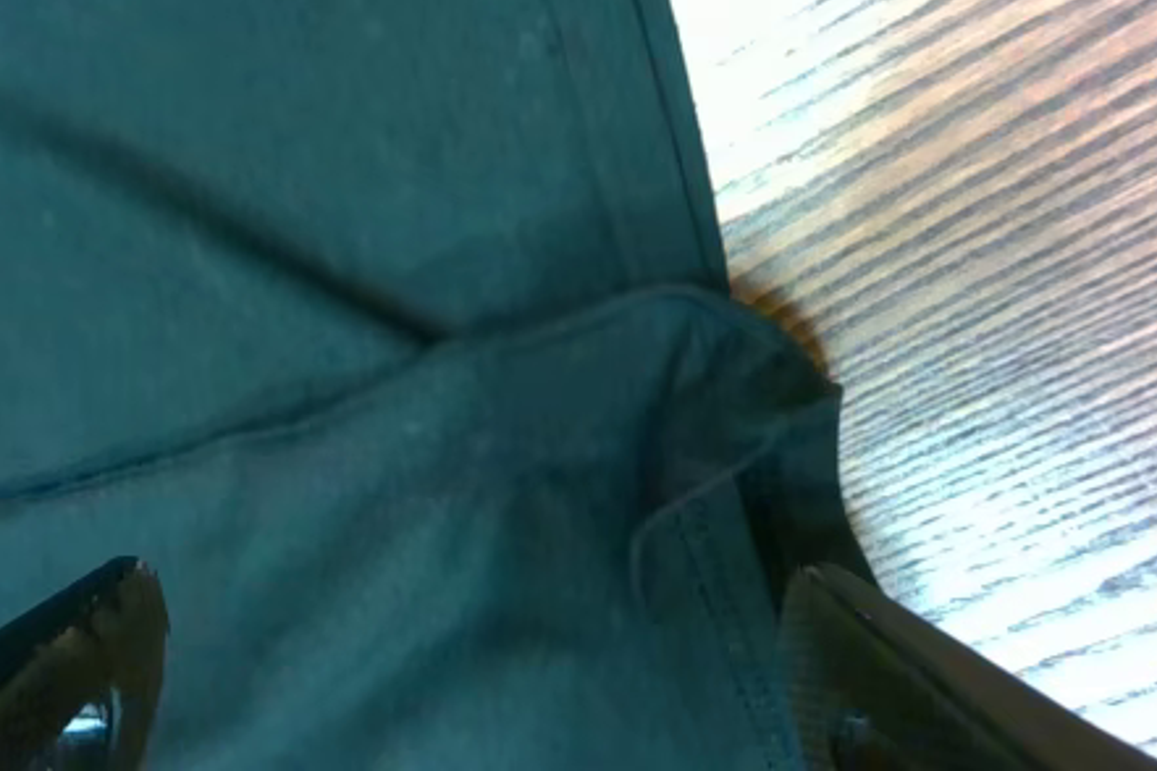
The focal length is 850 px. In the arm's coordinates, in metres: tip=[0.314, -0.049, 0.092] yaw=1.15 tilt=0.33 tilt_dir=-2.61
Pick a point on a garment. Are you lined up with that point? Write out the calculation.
Garment: pixel (182, 247)
Spot straight below the gripper: (597, 346)
Error right in the picture: about -0.107 m
Error up in the picture: about 0.017 m
Picture right, in the arm's axes = (cos(yaw), sin(yaw)) = (cos(1.15), sin(1.15)) = (0.408, 0.913)
Picture up, in the arm's axes = (-sin(yaw), cos(yaw)) = (-0.913, 0.408)
Move = error right * picture right + error up * picture up = -0.107 * (0.408, 0.913) + 0.017 * (-0.913, 0.408) = (-0.059, -0.091) m
Goal = tip + move = (0.314, -0.049) + (-0.059, -0.091) = (0.255, -0.140) m
Length of the move = sqrt((-0.059)^2 + (-0.091)^2) = 0.108 m
Lined up (within 0.02 m)? 0.108 >= 0.02, so no
